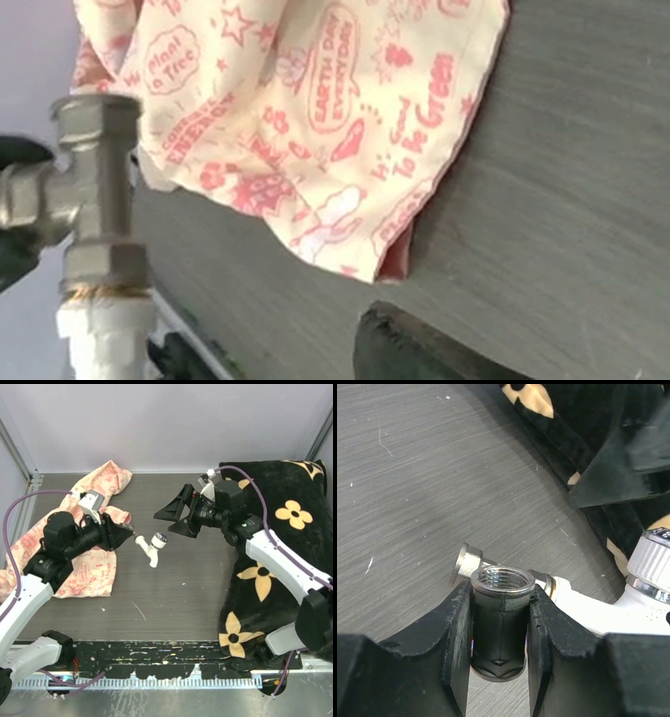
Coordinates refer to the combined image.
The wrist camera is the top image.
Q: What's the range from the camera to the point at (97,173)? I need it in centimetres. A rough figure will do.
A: roughly 21 cm
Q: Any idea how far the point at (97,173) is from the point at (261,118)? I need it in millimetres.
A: roughly 336 mm
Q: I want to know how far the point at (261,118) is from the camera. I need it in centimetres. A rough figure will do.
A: roughly 55 cm
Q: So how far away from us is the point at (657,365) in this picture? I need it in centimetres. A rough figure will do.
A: roughly 36 cm
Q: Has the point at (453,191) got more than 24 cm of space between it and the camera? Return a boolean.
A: true
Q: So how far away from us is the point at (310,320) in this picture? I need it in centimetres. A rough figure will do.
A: roughly 54 cm
